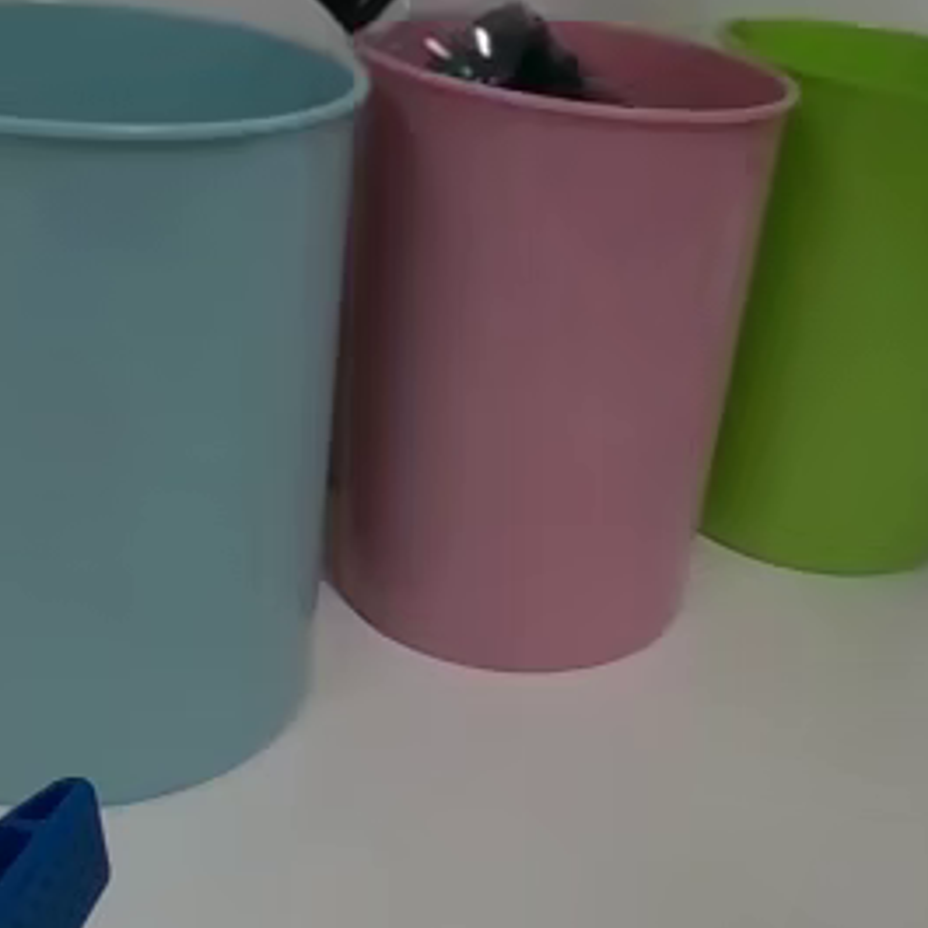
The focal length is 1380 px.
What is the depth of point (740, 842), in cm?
43.2
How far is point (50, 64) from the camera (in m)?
0.453
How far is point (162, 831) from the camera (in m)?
0.401
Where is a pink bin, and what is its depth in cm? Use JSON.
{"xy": [548, 344], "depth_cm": 44.2}
